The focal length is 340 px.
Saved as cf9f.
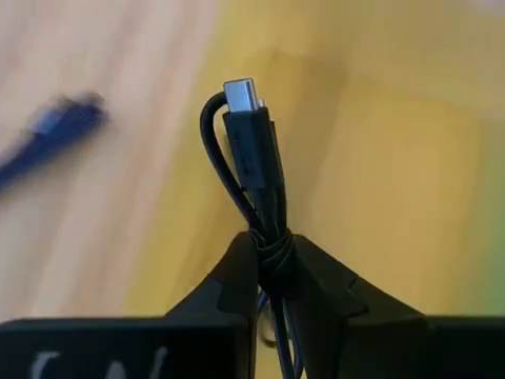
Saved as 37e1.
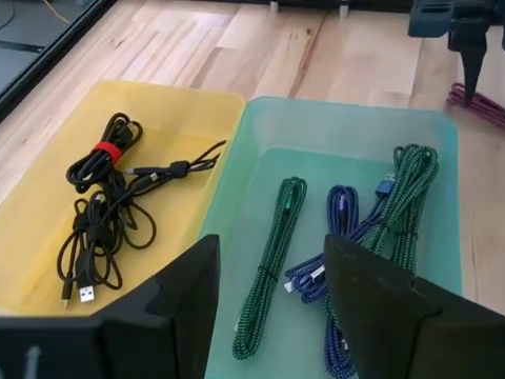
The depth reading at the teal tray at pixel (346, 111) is 32.0 centimeters.
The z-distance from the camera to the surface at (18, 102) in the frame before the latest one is 20.6 centimeters.
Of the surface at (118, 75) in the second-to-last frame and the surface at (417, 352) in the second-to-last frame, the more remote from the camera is the surface at (118, 75) in the second-to-last frame.
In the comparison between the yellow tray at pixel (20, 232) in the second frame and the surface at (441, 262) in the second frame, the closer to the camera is the surface at (441, 262) in the second frame.
